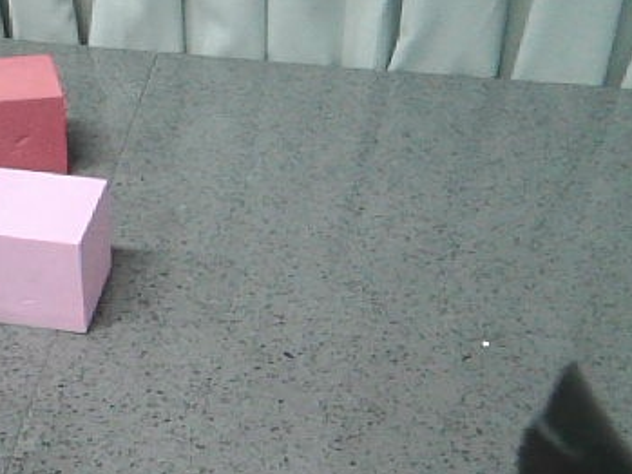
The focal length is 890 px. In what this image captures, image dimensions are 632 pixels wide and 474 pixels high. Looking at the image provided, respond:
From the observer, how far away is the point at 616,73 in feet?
2.55

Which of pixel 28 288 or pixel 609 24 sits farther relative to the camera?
pixel 609 24

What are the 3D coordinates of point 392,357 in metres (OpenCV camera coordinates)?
(0.040, 0.063, 0.476)

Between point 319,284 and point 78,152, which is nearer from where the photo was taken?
point 319,284

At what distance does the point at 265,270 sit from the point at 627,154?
31.1 cm

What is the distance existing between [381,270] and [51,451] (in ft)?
0.74

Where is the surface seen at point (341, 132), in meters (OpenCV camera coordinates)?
(0.018, -0.077, 0.668)

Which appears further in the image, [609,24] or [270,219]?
[609,24]

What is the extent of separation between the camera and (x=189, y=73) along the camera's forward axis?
0.72m

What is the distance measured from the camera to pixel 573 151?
26.74 inches

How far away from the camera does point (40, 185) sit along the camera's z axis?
0.46 meters

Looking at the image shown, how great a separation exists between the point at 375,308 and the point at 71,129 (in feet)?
0.88

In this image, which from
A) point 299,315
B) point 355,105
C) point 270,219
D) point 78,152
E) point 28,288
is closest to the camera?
point 28,288

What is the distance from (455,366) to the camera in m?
0.48

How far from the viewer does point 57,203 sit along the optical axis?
44.8 cm

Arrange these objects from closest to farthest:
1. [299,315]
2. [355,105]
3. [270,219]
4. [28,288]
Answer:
[28,288] < [299,315] < [270,219] < [355,105]

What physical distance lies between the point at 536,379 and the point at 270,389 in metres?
0.14

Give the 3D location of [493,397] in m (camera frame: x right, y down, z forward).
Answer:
(0.088, 0.081, 0.462)

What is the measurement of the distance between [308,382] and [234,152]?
0.742ft

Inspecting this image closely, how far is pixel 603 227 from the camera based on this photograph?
1.976 feet

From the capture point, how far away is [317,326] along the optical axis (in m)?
0.49

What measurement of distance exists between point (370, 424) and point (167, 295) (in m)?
0.14

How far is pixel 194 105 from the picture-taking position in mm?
678
